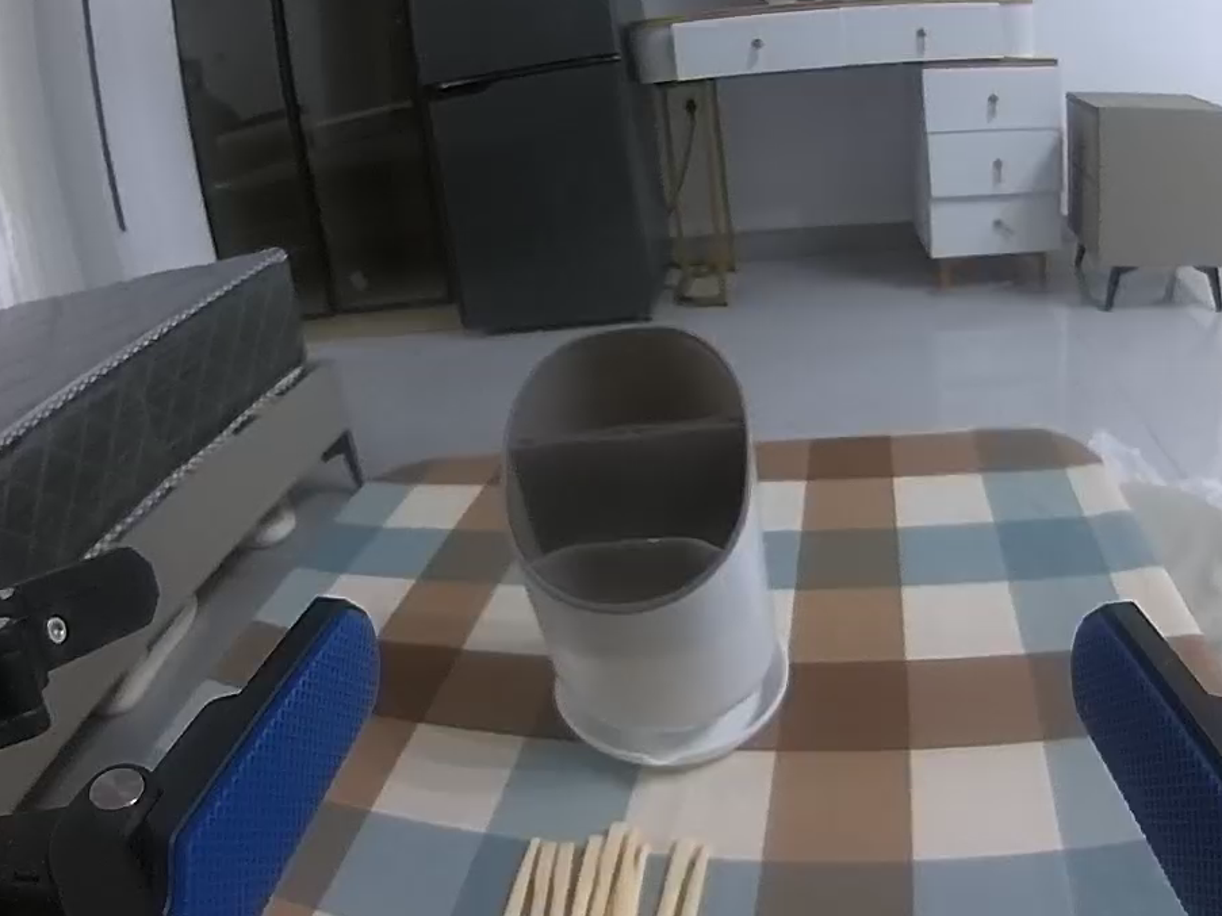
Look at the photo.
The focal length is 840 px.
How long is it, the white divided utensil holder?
About 20.5 cm
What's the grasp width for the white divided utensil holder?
About 10.0 cm
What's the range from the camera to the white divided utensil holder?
About 36.3 cm
